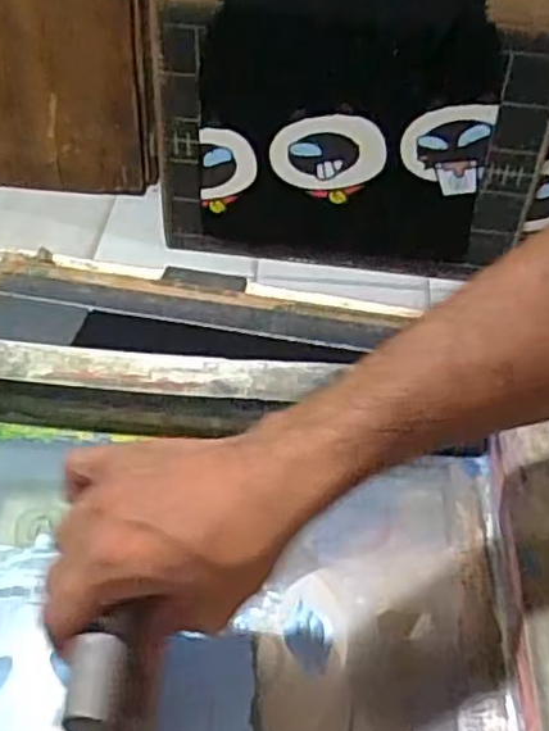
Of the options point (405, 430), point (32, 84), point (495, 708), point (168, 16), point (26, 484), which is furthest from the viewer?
point (32, 84)

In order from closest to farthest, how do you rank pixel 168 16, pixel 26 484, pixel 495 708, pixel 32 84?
pixel 495 708 → pixel 26 484 → pixel 168 16 → pixel 32 84

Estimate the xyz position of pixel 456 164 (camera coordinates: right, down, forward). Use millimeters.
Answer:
(369, -411, 1584)

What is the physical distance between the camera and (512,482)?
487 millimetres

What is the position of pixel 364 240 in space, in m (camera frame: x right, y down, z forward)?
(0.205, -0.287, 1.767)

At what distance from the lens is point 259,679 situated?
0.448 m

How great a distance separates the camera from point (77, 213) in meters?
1.932

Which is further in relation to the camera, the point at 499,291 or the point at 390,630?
the point at 390,630

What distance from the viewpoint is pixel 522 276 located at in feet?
1.228

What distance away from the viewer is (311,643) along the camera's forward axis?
45.9 cm

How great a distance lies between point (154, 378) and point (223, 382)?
0.165 feet

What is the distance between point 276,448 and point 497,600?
20.8 cm

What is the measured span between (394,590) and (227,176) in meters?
1.346

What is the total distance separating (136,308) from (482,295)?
0.370 metres

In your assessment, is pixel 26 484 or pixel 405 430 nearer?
pixel 405 430

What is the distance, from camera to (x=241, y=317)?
0.669 m

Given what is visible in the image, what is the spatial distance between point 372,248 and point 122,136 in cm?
74.9

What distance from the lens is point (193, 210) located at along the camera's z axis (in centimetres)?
178.2

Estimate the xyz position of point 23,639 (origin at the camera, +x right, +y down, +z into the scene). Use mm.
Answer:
(-150, 163, 463)

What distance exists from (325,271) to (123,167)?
67.5cm

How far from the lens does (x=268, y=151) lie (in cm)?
163.9

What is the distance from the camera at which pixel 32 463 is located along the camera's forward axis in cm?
54.1

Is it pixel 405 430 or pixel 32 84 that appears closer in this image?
pixel 405 430
